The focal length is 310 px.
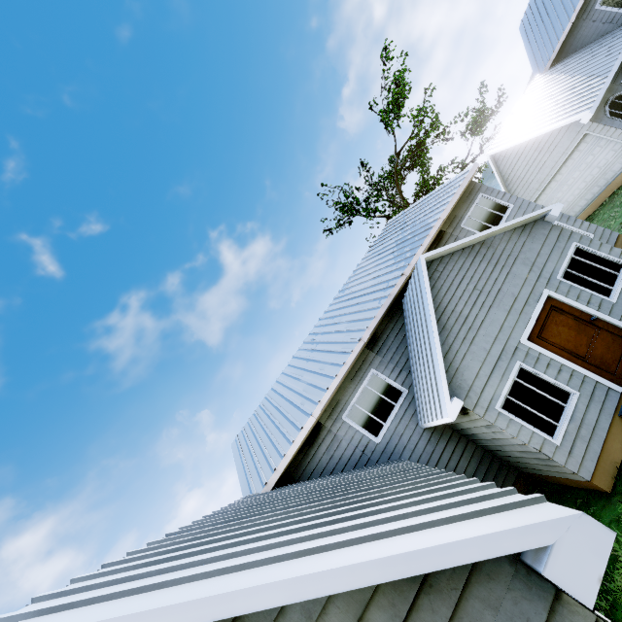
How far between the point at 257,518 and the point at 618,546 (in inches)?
252

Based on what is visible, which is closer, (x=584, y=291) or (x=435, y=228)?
(x=584, y=291)

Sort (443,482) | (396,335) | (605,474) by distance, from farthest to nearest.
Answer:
(396,335), (605,474), (443,482)

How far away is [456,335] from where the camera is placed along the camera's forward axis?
315 inches

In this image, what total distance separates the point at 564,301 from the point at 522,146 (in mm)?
13590

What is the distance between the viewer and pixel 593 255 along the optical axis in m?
8.46

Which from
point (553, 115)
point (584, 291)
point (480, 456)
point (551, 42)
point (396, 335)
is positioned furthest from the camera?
point (551, 42)

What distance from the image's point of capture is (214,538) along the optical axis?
387cm

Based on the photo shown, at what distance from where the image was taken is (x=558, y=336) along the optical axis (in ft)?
25.4

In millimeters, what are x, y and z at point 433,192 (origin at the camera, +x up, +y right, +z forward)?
(5716, 5951, 15055)

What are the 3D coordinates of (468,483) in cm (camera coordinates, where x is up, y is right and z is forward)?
(-210, 193, 379)

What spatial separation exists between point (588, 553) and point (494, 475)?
28.5ft

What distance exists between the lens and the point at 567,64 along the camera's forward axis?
1842cm

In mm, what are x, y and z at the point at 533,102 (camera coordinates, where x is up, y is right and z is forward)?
(12296, 13099, 18344)

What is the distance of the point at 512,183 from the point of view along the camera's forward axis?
19000 mm

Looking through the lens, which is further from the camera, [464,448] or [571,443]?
[464,448]

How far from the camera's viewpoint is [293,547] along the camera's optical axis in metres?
2.88

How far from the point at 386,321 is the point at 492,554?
9626 mm

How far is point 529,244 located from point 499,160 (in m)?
12.9

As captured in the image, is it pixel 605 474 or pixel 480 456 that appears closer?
pixel 605 474

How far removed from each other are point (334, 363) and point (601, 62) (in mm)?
20815

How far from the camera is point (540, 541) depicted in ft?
6.81

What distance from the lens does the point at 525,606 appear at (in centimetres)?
216
